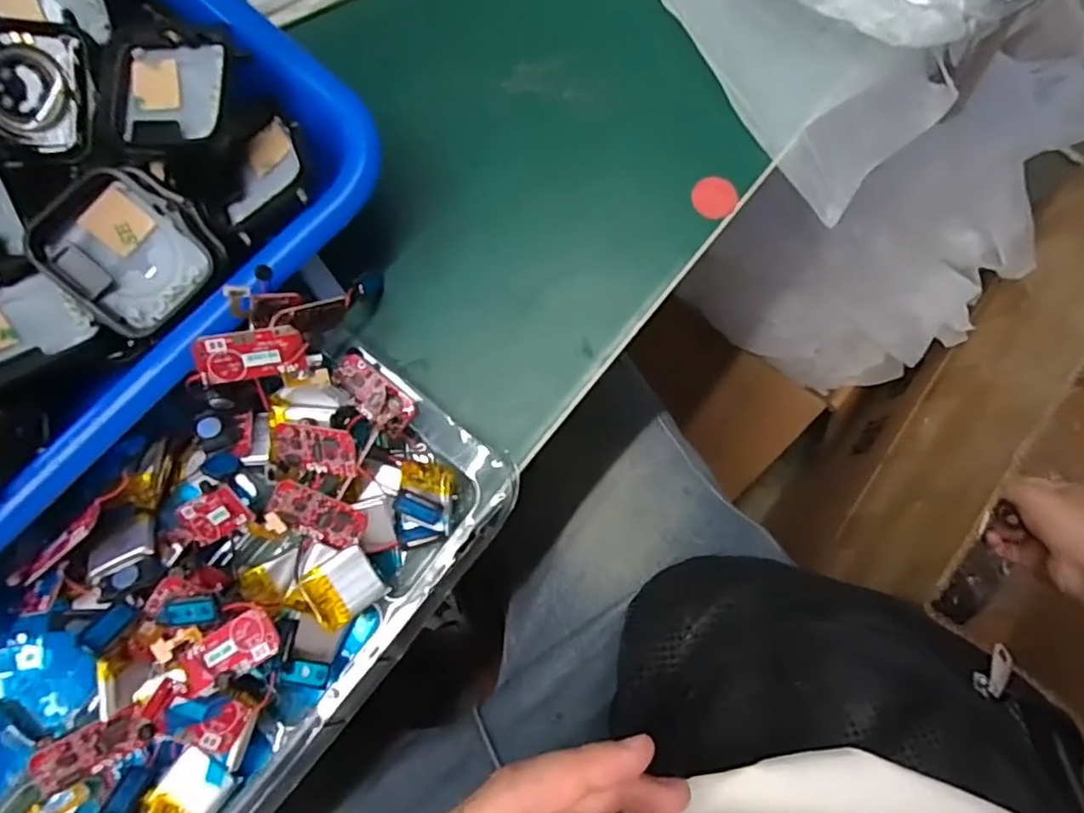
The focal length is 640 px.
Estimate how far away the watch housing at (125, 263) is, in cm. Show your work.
Edges: (66, 187), (184, 307)
Actual span: about 4.8 cm
Span in pixels = sqrt((184 - 66)^2 + (307 - 187)^2) = 168 px
Distance = focal length * actual span / span in pixels = 640 * 4.8 / 168 = 18.3 cm
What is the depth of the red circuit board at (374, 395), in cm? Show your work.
Edges: (339, 359), (408, 424)
Actual span: about 3.0 cm
Span in pixels = sqrt((408 - 339)^2 + (424 - 359)^2) = 95 px
Distance = focal length * actual span / span in pixels = 640 * 3.0 / 95 = 20.2 cm
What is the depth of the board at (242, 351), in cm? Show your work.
Edges: (194, 362), (307, 348)
Actual span: about 3.3 cm
Span in pixels = sqrt((307 - 194)^2 + (362 - 348)^2) = 114 px
Distance = focal length * actual span / span in pixels = 640 * 3.3 / 114 = 18.5 cm
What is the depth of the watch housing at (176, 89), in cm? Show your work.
Edges: (115, 96), (222, 96)
Actual span: about 3.3 cm
Span in pixels = 222 - 115 = 107 px
Distance = focal length * actual span / span in pixels = 640 * 3.3 / 107 = 19.7 cm
